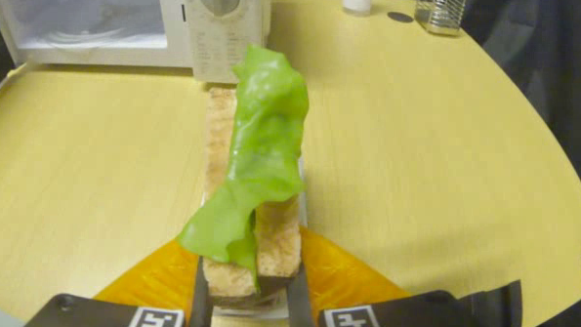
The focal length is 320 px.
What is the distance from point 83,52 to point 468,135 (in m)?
0.53

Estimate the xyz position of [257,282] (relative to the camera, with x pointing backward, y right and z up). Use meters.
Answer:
(-0.107, -0.010, -0.050)

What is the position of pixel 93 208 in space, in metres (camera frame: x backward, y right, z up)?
(-0.242, -0.174, -0.056)

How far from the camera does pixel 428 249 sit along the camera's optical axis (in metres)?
0.25

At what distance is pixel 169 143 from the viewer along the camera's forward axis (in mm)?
304

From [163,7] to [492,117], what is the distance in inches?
18.37

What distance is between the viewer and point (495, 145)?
33.5 centimetres

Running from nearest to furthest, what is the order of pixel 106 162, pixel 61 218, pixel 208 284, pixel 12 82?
pixel 208 284 < pixel 61 218 < pixel 106 162 < pixel 12 82

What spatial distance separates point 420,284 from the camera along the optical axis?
8.94 inches

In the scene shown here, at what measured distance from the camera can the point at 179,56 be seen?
1.176 feet

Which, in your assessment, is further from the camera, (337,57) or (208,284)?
(337,57)

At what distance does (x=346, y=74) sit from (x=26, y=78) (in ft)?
1.64

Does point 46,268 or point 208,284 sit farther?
point 46,268

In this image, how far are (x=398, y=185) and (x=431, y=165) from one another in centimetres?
5.2

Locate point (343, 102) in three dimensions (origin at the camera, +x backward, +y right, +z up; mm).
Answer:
(-374, 66, 83)

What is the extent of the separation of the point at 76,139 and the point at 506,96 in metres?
0.61

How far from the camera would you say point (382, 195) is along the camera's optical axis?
284 mm

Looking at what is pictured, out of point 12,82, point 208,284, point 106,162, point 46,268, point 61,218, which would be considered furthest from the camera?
point 12,82

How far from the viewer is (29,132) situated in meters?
0.28

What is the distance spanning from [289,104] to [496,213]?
0.28 meters

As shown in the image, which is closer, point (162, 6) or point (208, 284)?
point (208, 284)

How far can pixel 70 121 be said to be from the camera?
0.30m

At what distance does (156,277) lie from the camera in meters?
0.10
